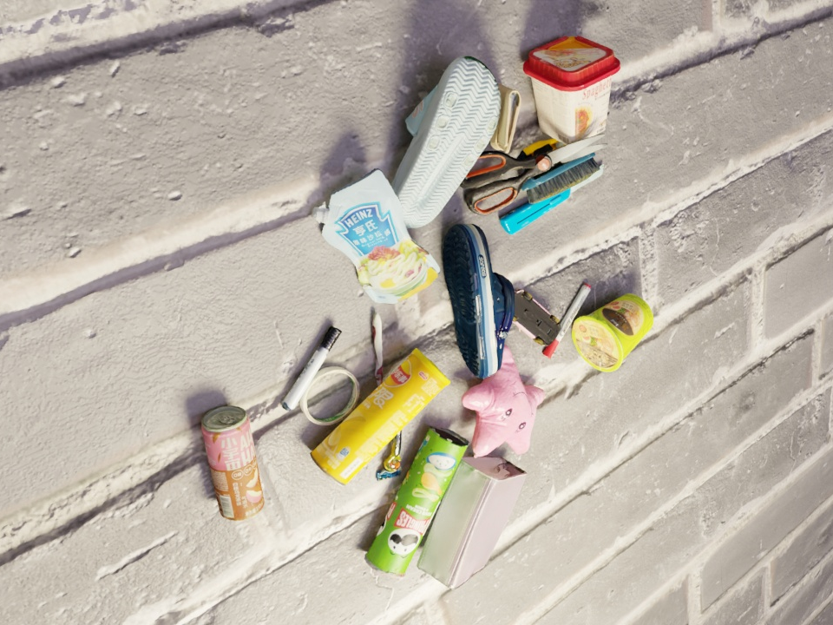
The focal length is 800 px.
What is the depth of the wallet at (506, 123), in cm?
109.9
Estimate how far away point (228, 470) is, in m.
1.004
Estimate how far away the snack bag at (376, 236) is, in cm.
106.3
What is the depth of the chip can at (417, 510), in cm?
126.0
